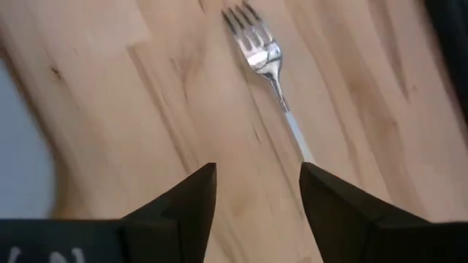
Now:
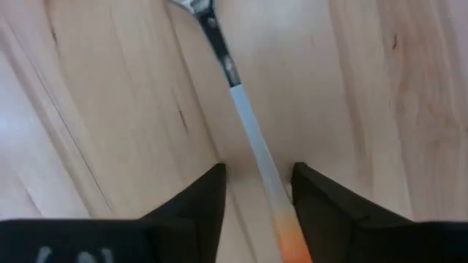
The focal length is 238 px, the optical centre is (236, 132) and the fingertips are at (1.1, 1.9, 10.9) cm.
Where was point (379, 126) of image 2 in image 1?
[354, 126]
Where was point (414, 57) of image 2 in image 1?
[361, 93]
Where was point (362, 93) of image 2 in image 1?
[342, 111]
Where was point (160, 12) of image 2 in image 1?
[242, 81]
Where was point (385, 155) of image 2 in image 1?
[360, 141]
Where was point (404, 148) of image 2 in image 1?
[368, 137]
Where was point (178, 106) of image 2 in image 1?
[254, 128]
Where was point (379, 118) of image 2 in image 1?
[353, 123]
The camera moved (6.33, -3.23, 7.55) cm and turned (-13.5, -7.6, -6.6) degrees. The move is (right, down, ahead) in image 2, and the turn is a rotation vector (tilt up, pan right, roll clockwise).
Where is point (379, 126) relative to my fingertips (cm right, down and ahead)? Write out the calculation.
Match in image 1: (354, 126)
Lens distortion: small
Without the rotation = (354, 126) rotated by (13.5, 7.6, 6.6) degrees = (404, 83)
Parallax in y = 83 - 126 = -43 px
Pixels from centre = 83 - 132 = -49 px
Depth = (focal length * move down - pixels from centre * move ahead) / parallax = (238 * (-3.23) - (-49) * 7.55) / (-43) = (-768.74 - (-369.95)) / (-43) = -398.79 / (-43) = 9.3 cm
Right of the camera = (x - centre x) * depth / focal length = (379 - 236) * 9.3 / 238 = 5.6 cm
Down from the camera = (y - centre y) * depth / focal length = (126 - 132) * 9.3 / 238 = -0.2 cm
Offset = (right, down, depth) - fingertips = (5.6, -0.2, 9.3) - (1.1, 1.9, 10.9) = (4.5, -2.1, -1.6) cm
Between the fingers? no
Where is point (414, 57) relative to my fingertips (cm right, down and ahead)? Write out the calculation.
Match in image 1: (361, 93)
Lens distortion: small
Without the rotation = (361, 93) rotated by (13.5, 7.6, 6.6) degrees = (423, 45)
Parallax in y = 45 - 57 = -12 px
Pixels from centre = 45 - 132 = -87 px
Depth = (focal length * move down - pixels from centre * move ahead) / parallax = (238 * (-3.23) - (-87) * 7.55) / (-12) = (-768.74 - (-656.85)) / (-12) = -111.89 / (-12) = 9.3 cm
Right of the camera = (x - centre x) * depth / focal length = (414 - 236) * 9.3 / 238 = 7.0 cm
Down from the camera = (y - centre y) * depth / focal length = (57 - 132) * 9.3 / 238 = -2.9 cm
Offset = (right, down, depth) - fingertips = (7.0, -2.9, 9.3) - (1.1, 1.9, 10.9) = (5.9, -4.8, -1.6) cm
Between the fingers? no
